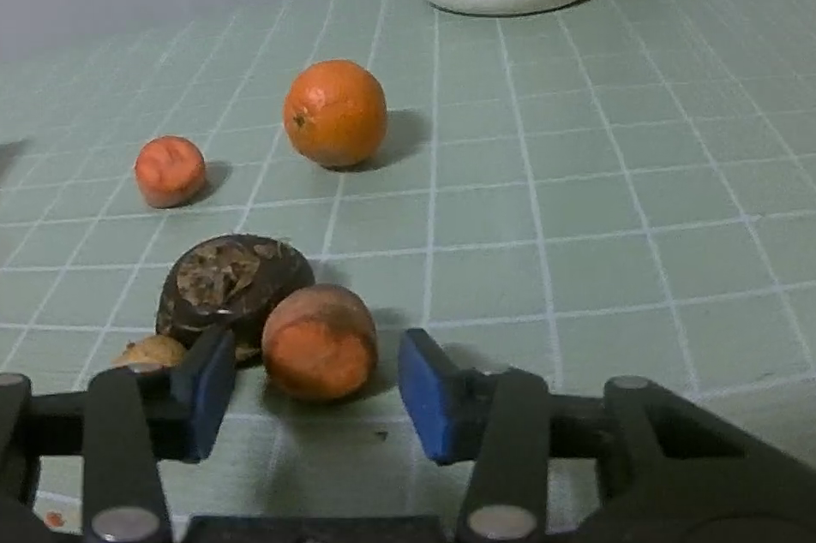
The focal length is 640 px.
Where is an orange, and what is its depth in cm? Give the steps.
Pixel: (334, 115)
Edge pixels: (335, 59), (335, 170)
Apparent size = 170 - 59 = 111 px
Actual size ~ 4.4 cm
Distance from the camera = focal length * actual size / apparent size = 640 * 4.4 / 111 = 25.4 cm
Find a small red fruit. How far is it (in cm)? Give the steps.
Pixel: (170, 170)
Edge pixels: (138, 187), (202, 155)
Apparent size = sqrt((202 - 138)**2 + (187 - 155)**2) = 72 px
Actual size ~ 3.1 cm
Distance from the camera = focal length * actual size / apparent size = 640 * 3.1 / 72 = 27.6 cm
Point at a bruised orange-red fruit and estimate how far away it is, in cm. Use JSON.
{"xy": [321, 342], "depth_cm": 15.2}
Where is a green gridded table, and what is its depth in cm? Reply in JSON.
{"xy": [718, 209], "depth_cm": 18.9}
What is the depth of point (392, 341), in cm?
18.1
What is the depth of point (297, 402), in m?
0.169
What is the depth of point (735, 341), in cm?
14.6
